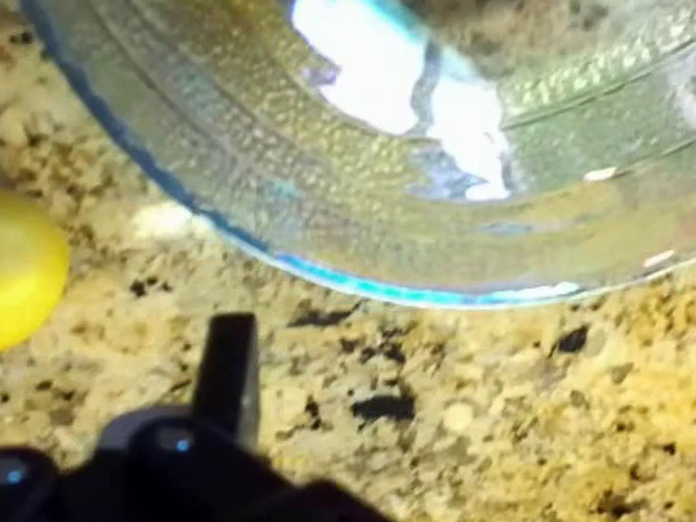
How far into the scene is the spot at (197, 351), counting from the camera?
397 mm
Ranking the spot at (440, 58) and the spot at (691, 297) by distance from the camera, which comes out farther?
the spot at (691, 297)
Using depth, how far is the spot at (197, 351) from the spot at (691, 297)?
244 mm
